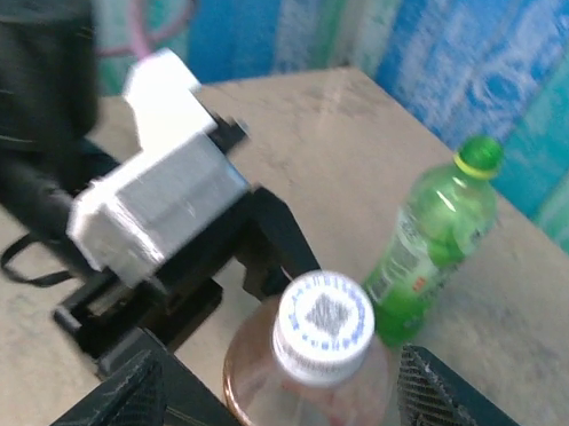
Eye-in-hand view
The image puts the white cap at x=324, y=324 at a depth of 135mm.
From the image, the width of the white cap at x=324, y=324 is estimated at 29mm.
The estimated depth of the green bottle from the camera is 318mm.
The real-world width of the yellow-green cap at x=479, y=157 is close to 28mm.
